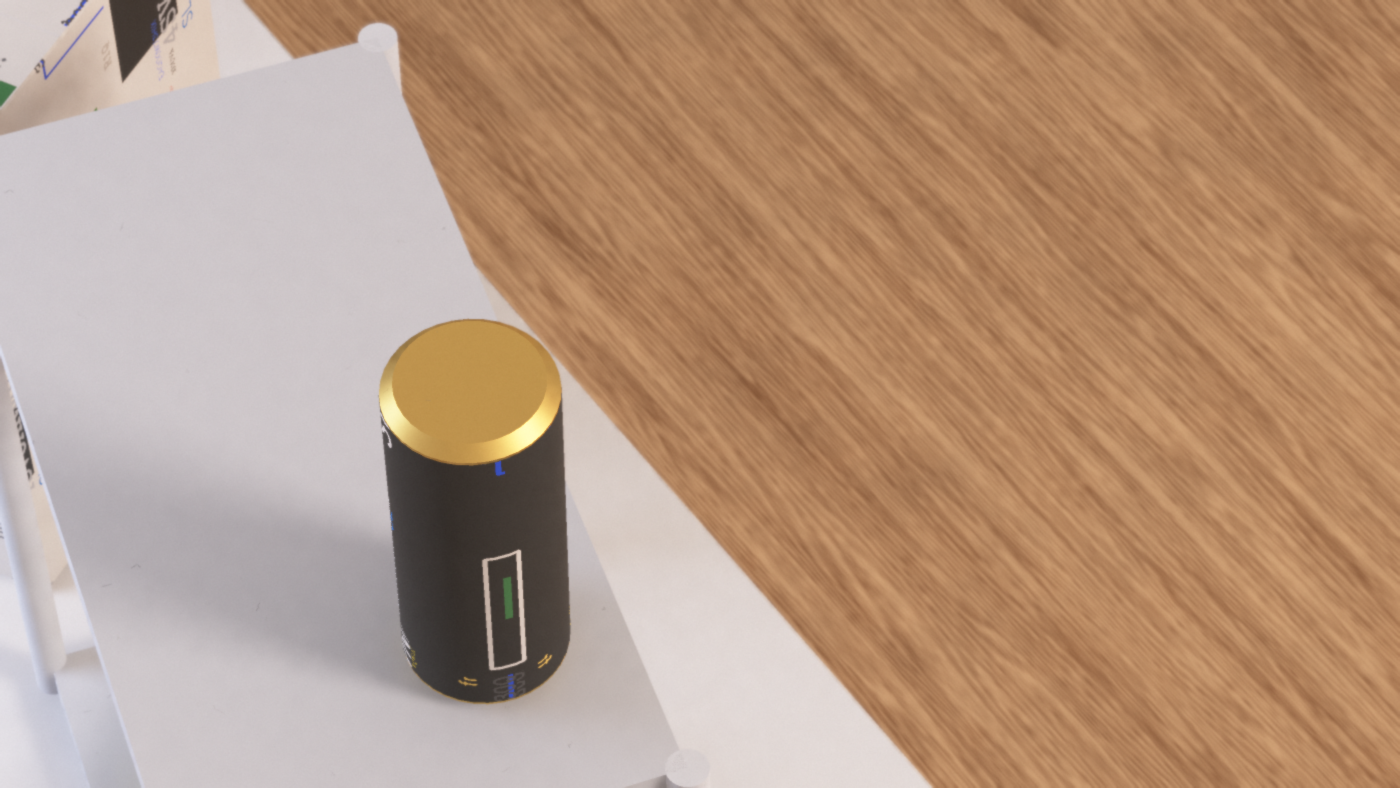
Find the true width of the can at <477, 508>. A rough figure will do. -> 5 cm
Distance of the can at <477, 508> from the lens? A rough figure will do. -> 117 cm
